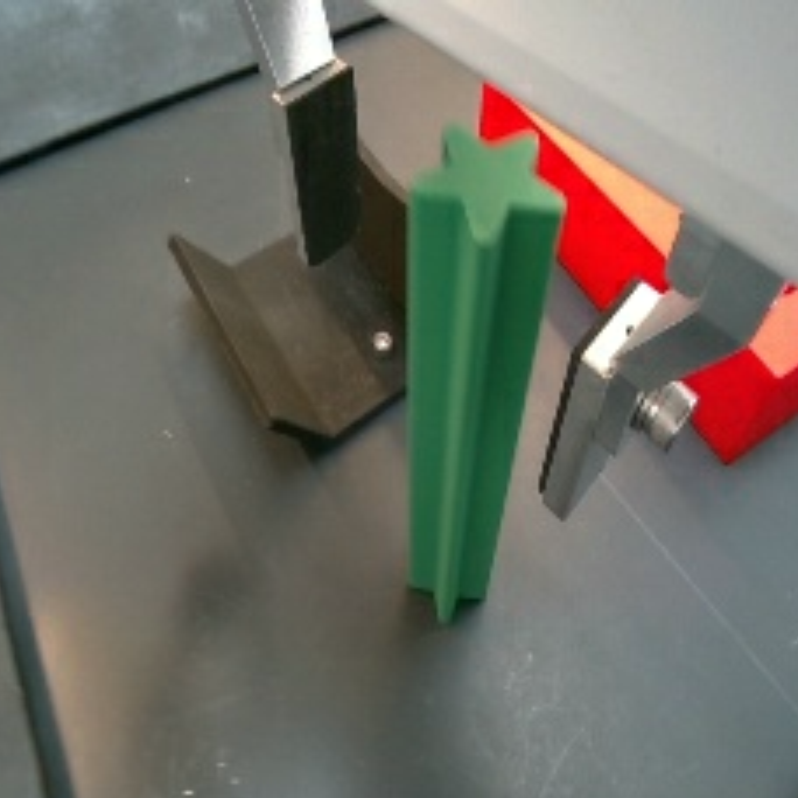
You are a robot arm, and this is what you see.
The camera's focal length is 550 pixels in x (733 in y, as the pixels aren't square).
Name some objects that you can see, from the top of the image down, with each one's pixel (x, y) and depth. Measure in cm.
green star-shaped prism: [484, 229], 11.6 cm
black metal bracket: [316, 351], 29.6 cm

